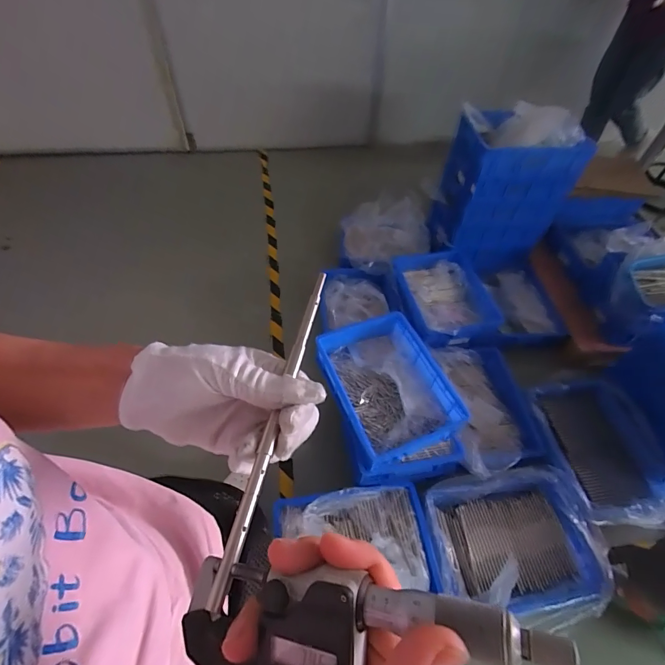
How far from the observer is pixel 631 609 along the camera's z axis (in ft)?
3.009

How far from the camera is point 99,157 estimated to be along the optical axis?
1.922m

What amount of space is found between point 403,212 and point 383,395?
3.020 ft

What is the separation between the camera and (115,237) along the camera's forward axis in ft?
6.213

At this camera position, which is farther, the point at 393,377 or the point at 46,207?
the point at 46,207

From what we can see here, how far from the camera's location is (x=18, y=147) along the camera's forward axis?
1.777m

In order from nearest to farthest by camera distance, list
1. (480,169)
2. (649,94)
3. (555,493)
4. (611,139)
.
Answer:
(555,493), (480,169), (649,94), (611,139)

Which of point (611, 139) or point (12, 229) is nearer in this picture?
point (12, 229)

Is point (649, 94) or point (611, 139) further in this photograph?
point (611, 139)

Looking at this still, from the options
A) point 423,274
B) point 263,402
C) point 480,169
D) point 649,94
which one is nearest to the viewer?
point 263,402

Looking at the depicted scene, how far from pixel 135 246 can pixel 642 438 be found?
2157 millimetres

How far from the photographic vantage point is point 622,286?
3.964 ft

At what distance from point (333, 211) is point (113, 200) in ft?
3.633

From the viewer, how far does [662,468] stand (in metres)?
1.057

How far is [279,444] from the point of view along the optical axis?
218mm

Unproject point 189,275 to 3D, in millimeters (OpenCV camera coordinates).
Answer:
(-681, -273, 1816)

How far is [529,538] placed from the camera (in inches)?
40.65

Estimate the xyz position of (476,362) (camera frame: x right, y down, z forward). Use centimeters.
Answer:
(51.6, 10.6, 136.8)

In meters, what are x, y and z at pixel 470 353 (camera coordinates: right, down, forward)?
(0.492, 0.074, 1.364)

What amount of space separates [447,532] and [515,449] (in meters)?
0.330

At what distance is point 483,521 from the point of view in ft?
3.510

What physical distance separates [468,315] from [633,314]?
0.479 metres

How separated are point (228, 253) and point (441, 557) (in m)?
1.437
